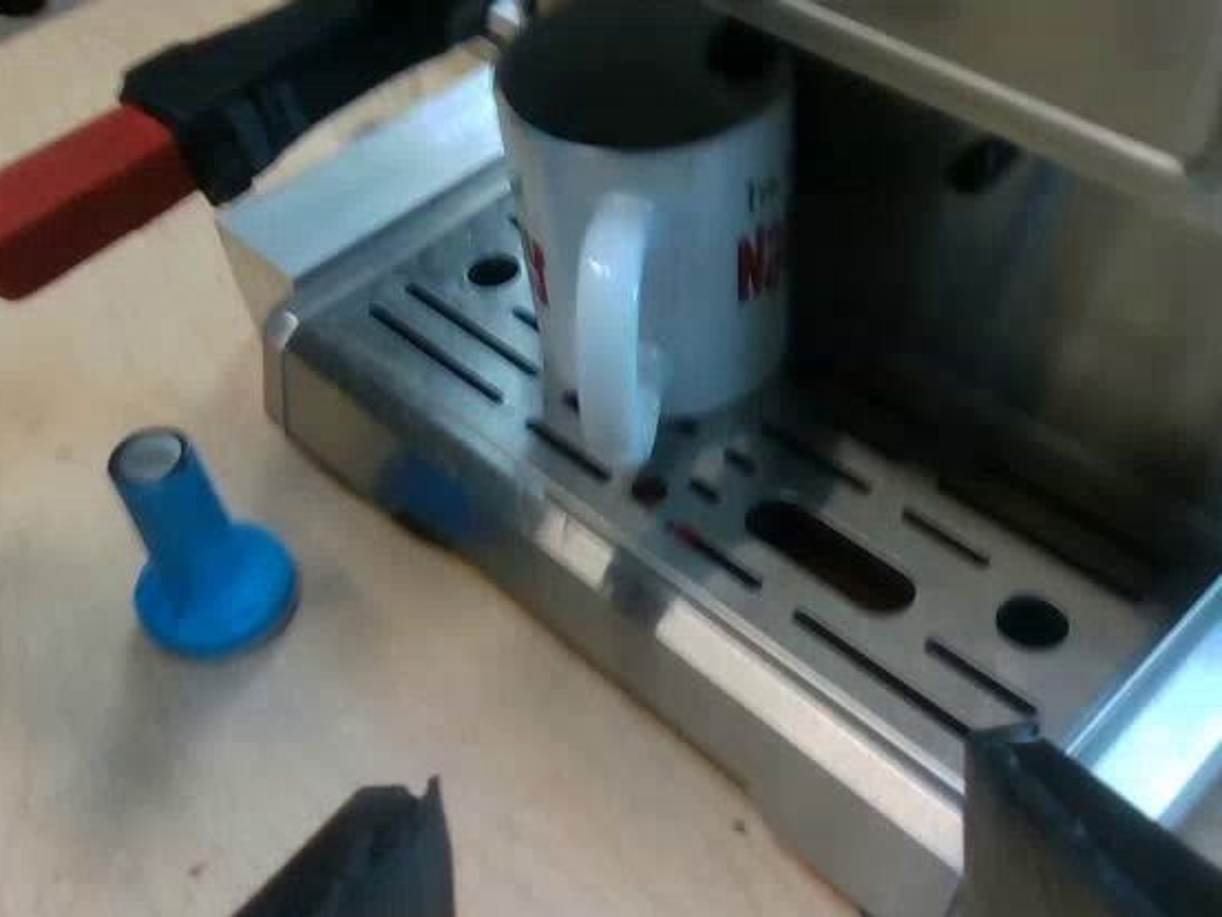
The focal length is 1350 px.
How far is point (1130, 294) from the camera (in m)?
0.350
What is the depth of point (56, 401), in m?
0.517
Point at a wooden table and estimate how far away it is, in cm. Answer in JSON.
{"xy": [171, 840], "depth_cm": 39.5}
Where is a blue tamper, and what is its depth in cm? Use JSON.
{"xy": [197, 553], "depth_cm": 41.5}
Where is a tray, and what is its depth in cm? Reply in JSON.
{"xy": [679, 619], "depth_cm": 36.9}
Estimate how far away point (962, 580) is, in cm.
36.9
